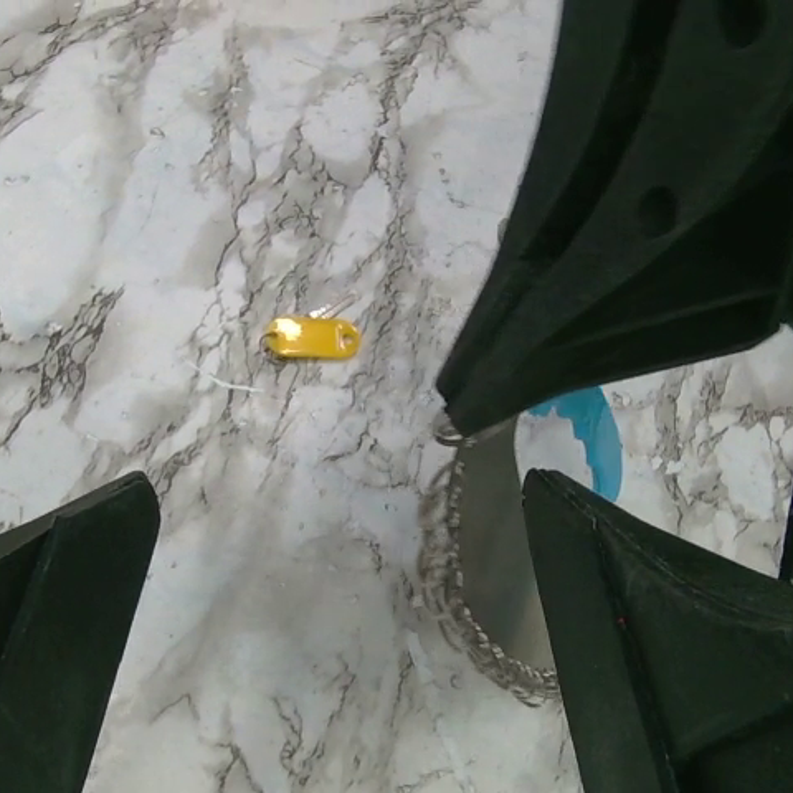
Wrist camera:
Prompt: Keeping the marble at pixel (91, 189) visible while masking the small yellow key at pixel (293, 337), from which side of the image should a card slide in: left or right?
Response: right

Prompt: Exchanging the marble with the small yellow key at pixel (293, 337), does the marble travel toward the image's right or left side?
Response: right

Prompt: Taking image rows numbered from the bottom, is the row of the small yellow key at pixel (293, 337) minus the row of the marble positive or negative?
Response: negative

